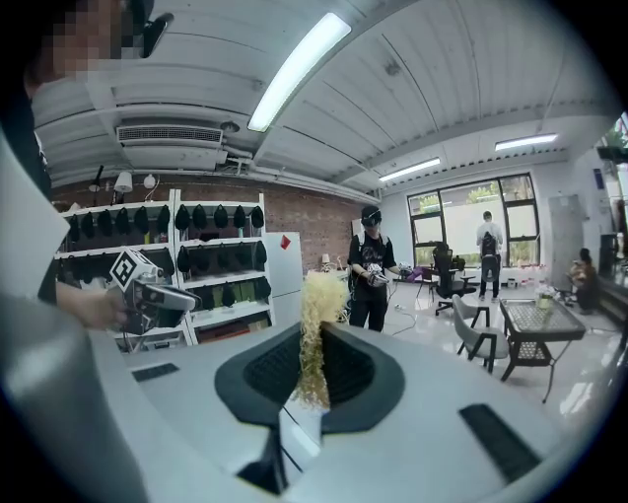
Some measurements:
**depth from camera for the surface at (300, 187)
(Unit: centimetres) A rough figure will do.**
291

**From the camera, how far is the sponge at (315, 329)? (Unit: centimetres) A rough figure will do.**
9

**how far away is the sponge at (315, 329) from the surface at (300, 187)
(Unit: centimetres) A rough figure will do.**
315

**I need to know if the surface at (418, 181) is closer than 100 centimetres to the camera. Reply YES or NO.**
NO

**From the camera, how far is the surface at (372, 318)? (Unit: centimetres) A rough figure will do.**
138

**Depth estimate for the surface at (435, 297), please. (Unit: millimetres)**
2560

